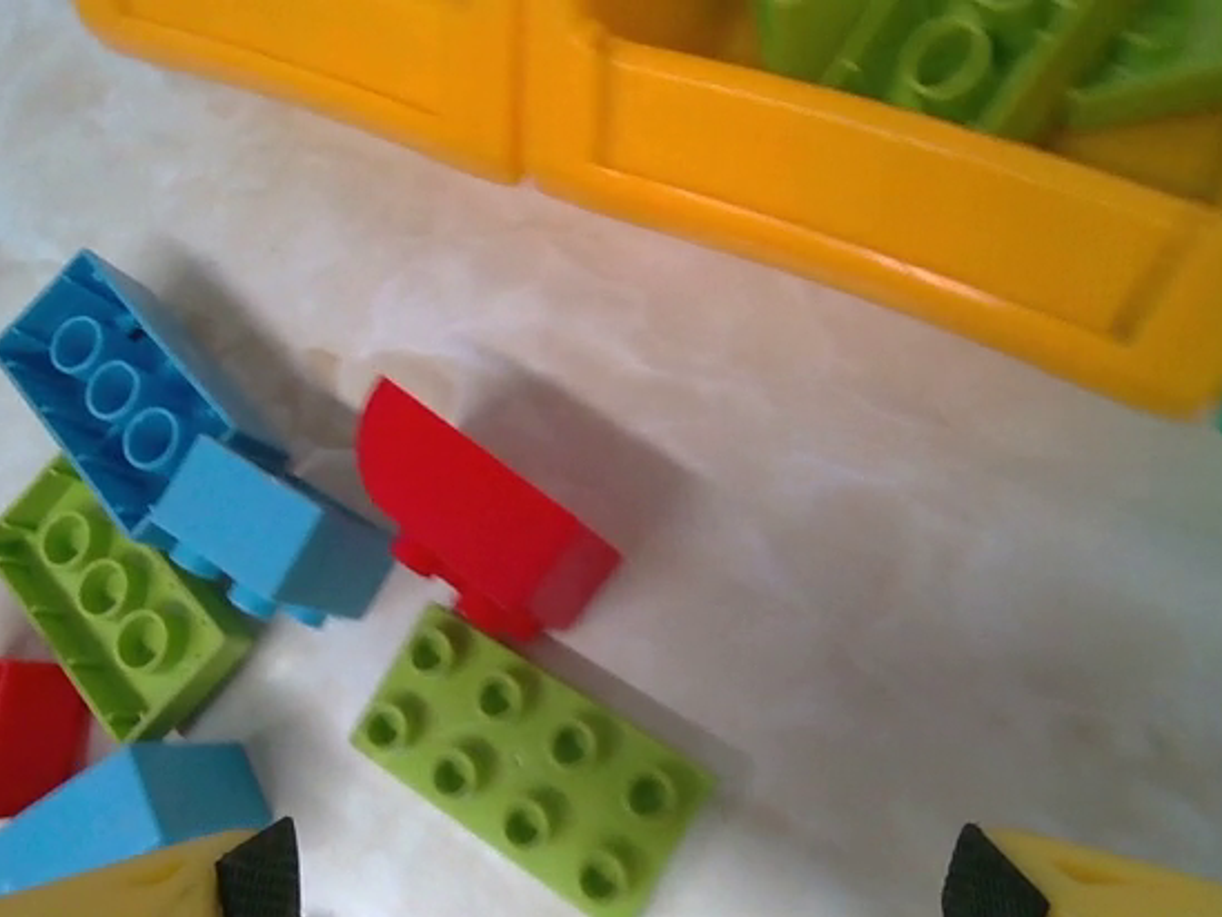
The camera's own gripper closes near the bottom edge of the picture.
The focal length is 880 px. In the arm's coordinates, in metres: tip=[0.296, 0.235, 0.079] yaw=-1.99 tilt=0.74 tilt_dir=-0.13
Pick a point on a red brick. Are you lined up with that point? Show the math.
Red brick: pixel (486, 519)
Where the gripper would land if it went straight down: (713, 830)
Gap right in the picture ≈ -0.032 m
Gap up in the picture ≈ 0.052 m
Picture right, in the arm's axes = (cos(yaw), sin(yaw)) = (cos(-1.99), sin(-1.99)) = (-0.407, -0.913)
Picture up, in the arm's axes = (-sin(yaw), cos(yaw)) = (0.913, -0.407)
Move = gap right × picture right + gap up × picture up = -0.032 × (-0.407, -0.913) + 0.052 × (0.913, -0.407) = (0.060, 0.008) m
Target = tip + move = (0.296, 0.235) + (0.060, 0.008) = (0.356, 0.243) m
Distance to move = √(0.060² + 0.008²) = 0.061 m
Lined up (within 0.02 m)? 0.061 ≥ 0.02, so no
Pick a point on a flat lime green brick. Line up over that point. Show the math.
Flat lime green brick: pixel (533, 764)
Where the gripper would land if it went straight down: (713, 830)
Gap right in the picture ≈ -0.031 m
Gap up in the picture ≈ 0.013 m
Picture right, in the arm's axes = (cos(yaw), sin(yaw)) = (cos(-1.99), sin(-1.99)) = (-0.407, -0.913)
Picture up, in the arm's axes = (-sin(yaw), cos(yaw)) = (0.913, -0.407)
Move = gap right × picture right + gap up × picture up = -0.031 × (-0.407, -0.913) + 0.013 × (0.913, -0.407) = (0.024, 0.023) m
Target = tip + move = (0.296, 0.235) + (0.024, 0.023) = (0.320, 0.258) m
Distance to move = √(0.024² + 0.023²) = 0.033 m
Lined up before the move (within 0.02 m)? 0.033 ≥ 0.02, so no
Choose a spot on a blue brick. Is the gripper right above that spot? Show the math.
Blue brick: pixel (172, 435)
Where the gripper would land if it went straight down: (713, 830)
Gap right in the picture ≈ -0.111 m
Gap up in the picture ≈ 0.081 m
Picture right, in the arm's axes = (cos(yaw), sin(yaw)) = (cos(-1.99), sin(-1.99)) = (-0.407, -0.913)
Picture up, in the arm's axes = (-sin(yaw), cos(yaw)) = (0.913, -0.407)
Move = gap right × picture right + gap up × picture up = -0.111 × (-0.407, -0.913) + 0.081 × (0.913, -0.407) = (0.119, 0.068) m
Target = tip + move = (0.296, 0.235) + (0.119, 0.068) = (0.415, 0.303) m
Distance to move = √(0.119² + 0.068²) = 0.137 m
Lined up (within 0.02 m)? 0.137 ≥ 0.02, so no
